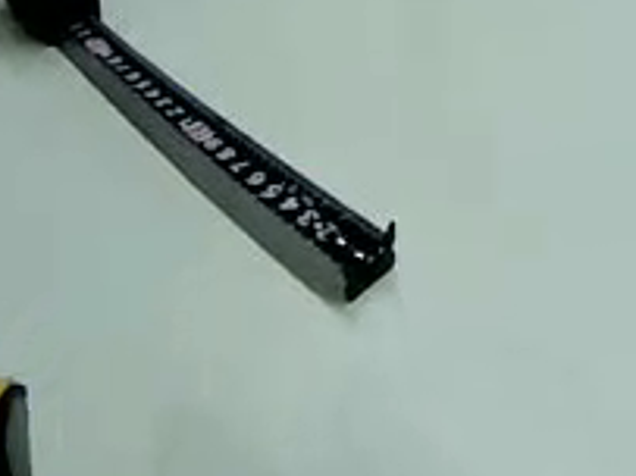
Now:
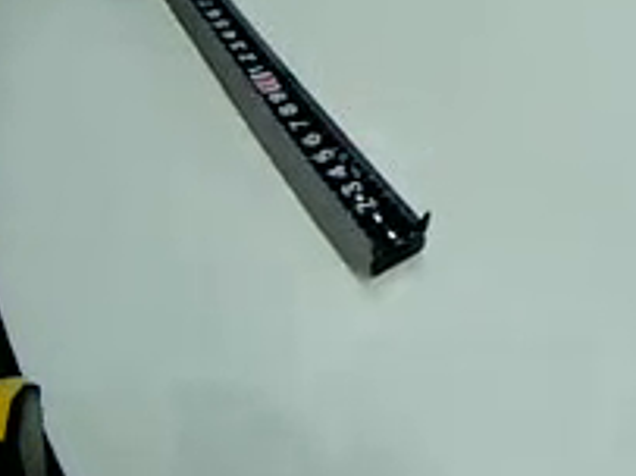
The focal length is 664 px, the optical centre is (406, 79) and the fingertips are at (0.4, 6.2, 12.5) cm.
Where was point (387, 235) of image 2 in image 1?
[355, 256]
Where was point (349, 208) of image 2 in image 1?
[309, 237]
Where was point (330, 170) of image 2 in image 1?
[282, 204]
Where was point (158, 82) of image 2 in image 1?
[85, 151]
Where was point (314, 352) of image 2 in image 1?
[299, 379]
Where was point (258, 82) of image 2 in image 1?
[190, 133]
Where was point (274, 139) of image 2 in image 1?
[216, 185]
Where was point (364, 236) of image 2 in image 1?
[331, 261]
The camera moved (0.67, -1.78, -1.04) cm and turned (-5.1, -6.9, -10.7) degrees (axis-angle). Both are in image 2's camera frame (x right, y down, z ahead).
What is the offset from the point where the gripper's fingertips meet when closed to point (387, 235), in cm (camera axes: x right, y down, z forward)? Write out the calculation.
In image 1: (355, 256)
Lens distortion: small
Without the rotation = (355, 256) rotated by (5.1, 6.9, 10.7) degrees = (409, 189)
Parallax in y = 189 − 235 = -46 px
Pixels from centre = 189 − 79 = 110 px
Depth = (focal length × move down − pixels from centre × move ahead) ÷ parallax = (664 × (-1.78) − 110 × (-1.04)) ÷ (-46) = (-1181.92 − (-114.4)) ÷ (-46) = -1067.52 ÷ (-46) = 23.2 cm
Right of the camera = (x − centre x) × depth ÷ focal length = (387 − 406) × 23.2 ÷ 664 = -0.7 cm
Down from the camera = (y − centre y) × depth ÷ focal length = (235 − 79) × 23.2 ÷ 664 = 5.5 cm
From the fingertips = (right, down, depth) − fingertips = (-0.7, 5.5, 23.2) − (0.4, 6.2, 12.5) = (-1.1, -0.7, 10.7) cm
Between the fingers? no
